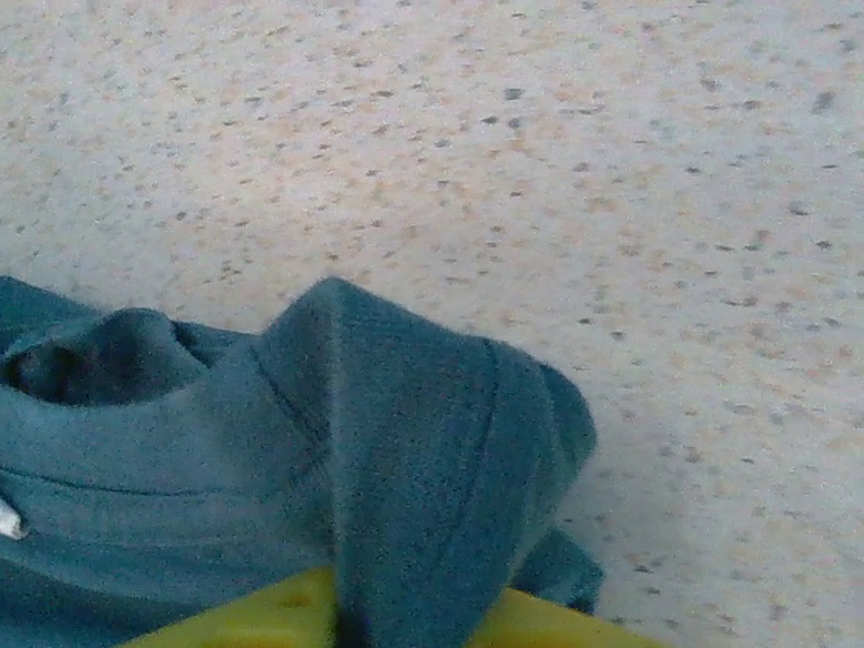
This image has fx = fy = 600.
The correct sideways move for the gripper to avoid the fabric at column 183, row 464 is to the right.
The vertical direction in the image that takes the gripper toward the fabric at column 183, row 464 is up.
